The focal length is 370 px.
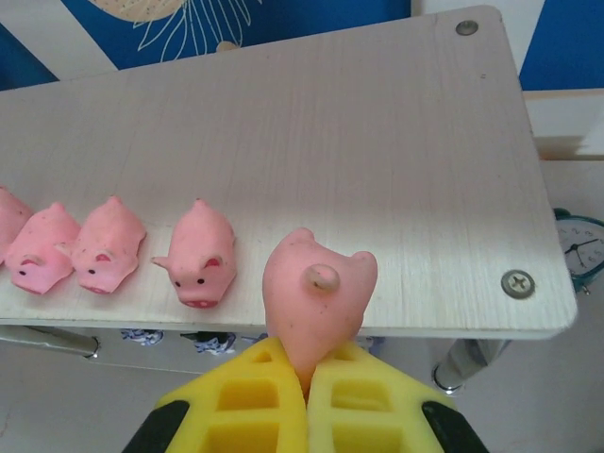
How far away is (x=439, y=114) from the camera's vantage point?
7.76 inches

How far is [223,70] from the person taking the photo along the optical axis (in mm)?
260

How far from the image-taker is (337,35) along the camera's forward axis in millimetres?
247

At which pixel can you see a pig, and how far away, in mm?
[201, 255], 163 mm

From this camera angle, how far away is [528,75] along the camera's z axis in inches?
16.84

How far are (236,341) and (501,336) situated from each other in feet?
1.191

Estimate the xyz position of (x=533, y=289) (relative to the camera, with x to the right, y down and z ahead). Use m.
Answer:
(0.094, 0.025, 0.147)

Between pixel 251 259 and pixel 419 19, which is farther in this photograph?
pixel 419 19

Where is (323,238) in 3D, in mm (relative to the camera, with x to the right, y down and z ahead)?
(11, 6, 181)

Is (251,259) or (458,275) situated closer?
(458,275)

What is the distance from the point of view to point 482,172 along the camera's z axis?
0.576 ft

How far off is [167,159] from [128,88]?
0.090 meters

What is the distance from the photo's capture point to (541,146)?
1.743 feet

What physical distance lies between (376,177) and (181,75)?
17.1 cm

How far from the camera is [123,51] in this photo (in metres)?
0.512

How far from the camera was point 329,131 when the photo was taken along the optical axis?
0.210m

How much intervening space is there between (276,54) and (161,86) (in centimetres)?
8.8

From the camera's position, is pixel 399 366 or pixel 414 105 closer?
pixel 414 105
